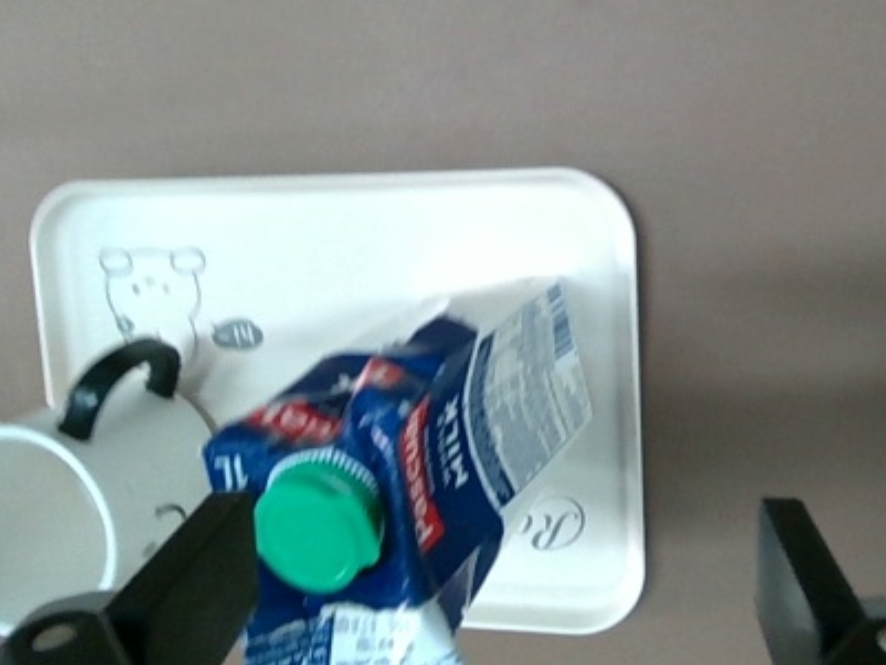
Question: I want a half-size crop that includes the cup. Which half do I discard, right or left?
Answer: Right.

Question: If you stood in front of the camera looking at it, would the black loop handle be on your left?
Answer: No.

